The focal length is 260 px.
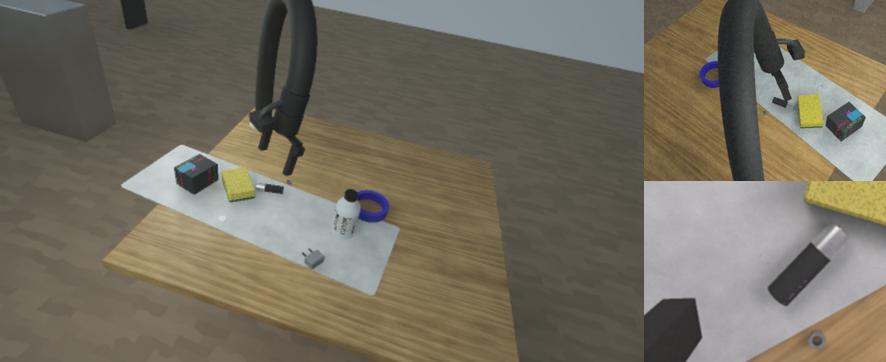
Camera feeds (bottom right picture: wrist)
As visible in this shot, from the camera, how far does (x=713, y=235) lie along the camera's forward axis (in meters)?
0.217

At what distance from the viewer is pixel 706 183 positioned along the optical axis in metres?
0.209

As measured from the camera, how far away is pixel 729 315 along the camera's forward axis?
0.751 feet

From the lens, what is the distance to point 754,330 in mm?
229

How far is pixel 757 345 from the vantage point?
0.231 meters
